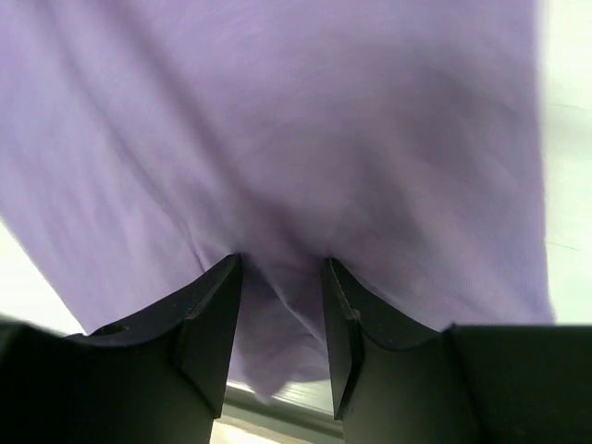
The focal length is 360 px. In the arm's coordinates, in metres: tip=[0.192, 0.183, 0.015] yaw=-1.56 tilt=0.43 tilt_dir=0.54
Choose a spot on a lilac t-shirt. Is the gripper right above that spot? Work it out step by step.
Lilac t-shirt: at (179, 134)
Where the gripper would land: (283, 262)
Offset right in the image ≈ -0.039 m
Offset up in the image ≈ 0.051 m
Image right, in the arm's axes = (cos(yaw), sin(yaw)) = (cos(-1.56), sin(-1.56)) = (0.011, -1.000)
Image up, in the arm's axes = (-sin(yaw), cos(yaw)) = (1.000, 0.011)
Move = offset right × image right + offset up × image up = -0.039 × (0.011, -1.000) + 0.051 × (1.000, 0.011) = (0.051, 0.040) m
New position = tip + move = (0.192, 0.183) + (0.051, 0.040) = (0.243, 0.223) m
Distance to move = √(0.051² + 0.040²) = 0.065 m
Lined up (within 0.02 m)? 0.065 ≥ 0.02, so no
